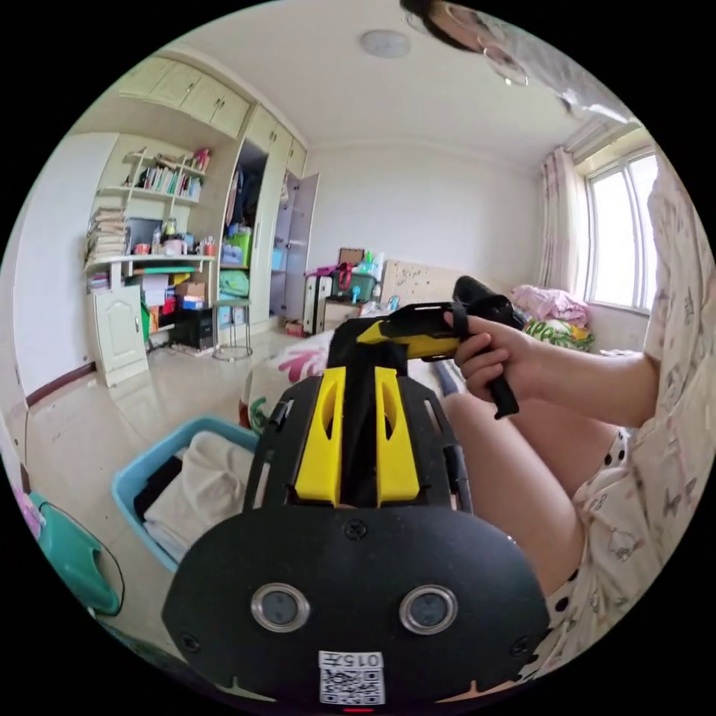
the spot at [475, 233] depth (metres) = 2.282
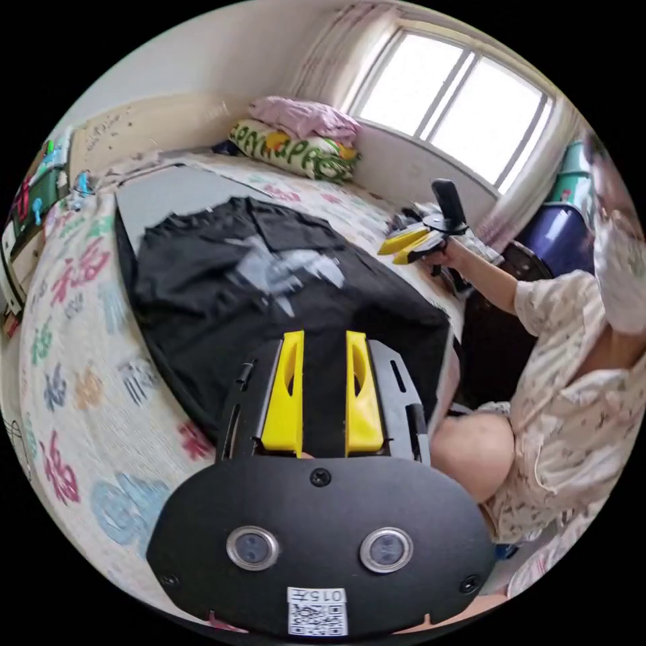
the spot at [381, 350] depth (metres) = 0.102
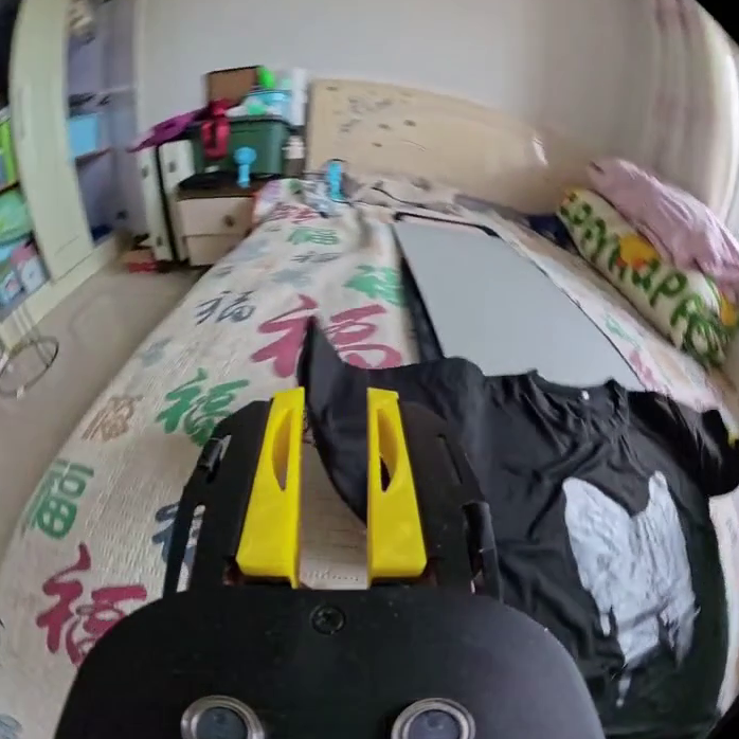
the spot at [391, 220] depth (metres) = 1.119
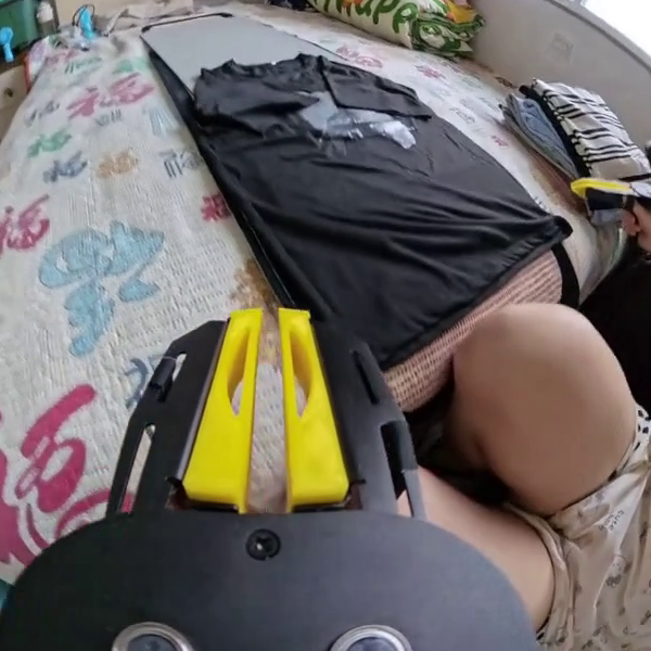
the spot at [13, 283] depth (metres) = 0.257
